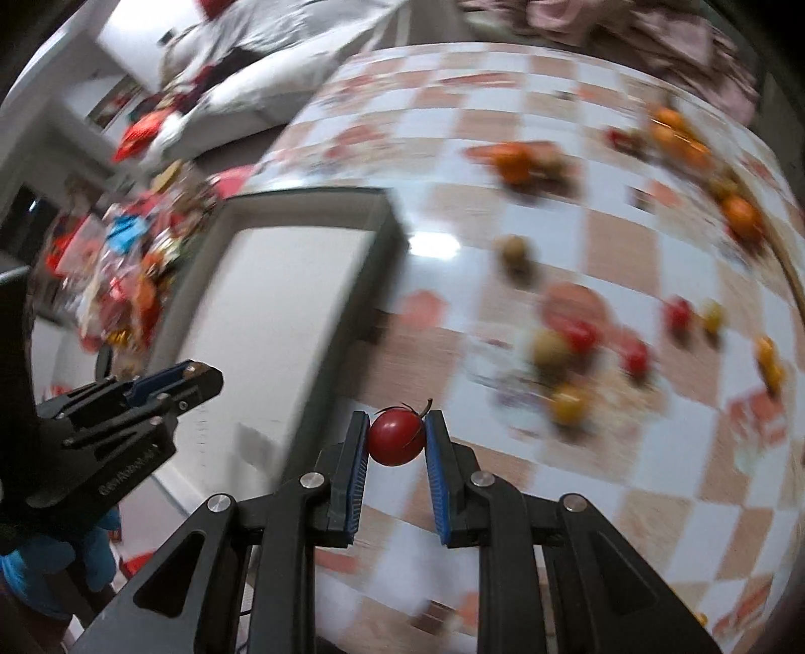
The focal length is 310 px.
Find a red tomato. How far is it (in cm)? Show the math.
Location: (398, 430)
Edges: (392, 466), (401, 406)
Size in the image = sqrt((401 - 392)**2 + (466 - 406)**2) = 61 px
Real size ~ 2.4 cm
Distance from the camera = focal length * real size / size in the image = 310 * 2.4 / 61 = 12.2 cm
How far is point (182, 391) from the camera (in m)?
0.149
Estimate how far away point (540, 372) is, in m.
0.173
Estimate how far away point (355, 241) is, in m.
0.242
